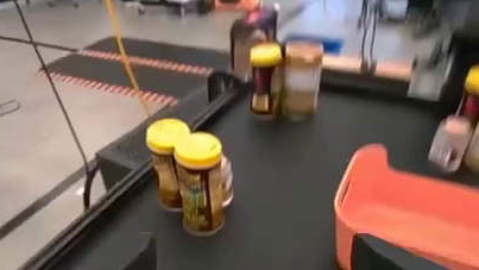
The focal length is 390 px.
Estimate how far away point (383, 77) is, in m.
0.74
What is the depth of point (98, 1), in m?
4.90
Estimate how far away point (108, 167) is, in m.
1.11
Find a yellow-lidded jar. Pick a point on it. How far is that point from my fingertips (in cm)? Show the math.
Where the fingertips would meet: pixel (254, 257), depth: about 11.0 cm
Yellow-lidded jar: pixel (197, 149), depth: about 39.8 cm
Ahead = object depth - fingertip depth = 39.8 - 11.0 = 28.8 cm
Right of the fingertips: about -3.1 cm
Down from the fingertips: about -6.1 cm
Distance = sqrt(ahead^2 + right^2 + down^2) = sqrt(28.8^2 + (-3.1)^2 + (-6.1)^2) = 29.6 cm
